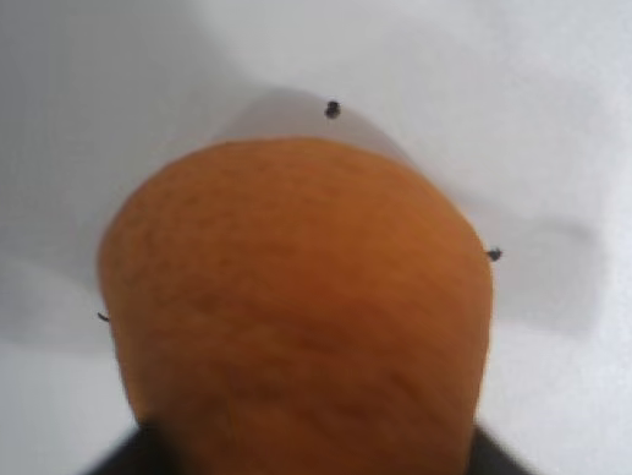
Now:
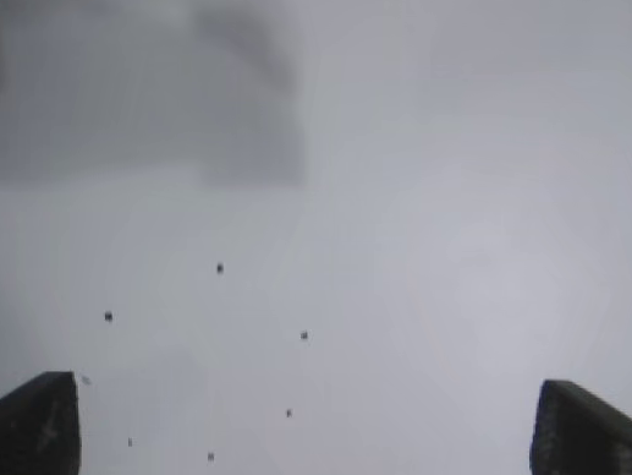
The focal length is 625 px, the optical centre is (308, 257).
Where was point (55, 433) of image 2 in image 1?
on the gripper
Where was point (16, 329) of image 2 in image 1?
out of view
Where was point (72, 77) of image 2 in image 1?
out of view
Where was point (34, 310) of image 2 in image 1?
out of view
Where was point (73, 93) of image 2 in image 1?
out of view
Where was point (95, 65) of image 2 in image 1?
out of view
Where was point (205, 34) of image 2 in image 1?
out of view
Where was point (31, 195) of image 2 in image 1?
out of view
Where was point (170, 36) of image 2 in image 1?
out of view
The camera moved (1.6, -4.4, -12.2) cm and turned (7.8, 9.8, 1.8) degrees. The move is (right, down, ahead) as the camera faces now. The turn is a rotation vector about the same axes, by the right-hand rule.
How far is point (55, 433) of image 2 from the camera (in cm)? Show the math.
Match in image 1: it moves with the camera, so can't triangulate
Depth: about 11.0 cm
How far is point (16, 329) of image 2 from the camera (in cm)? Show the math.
Match in image 1: out of view, so can't triangulate
Depth: about 24.6 cm
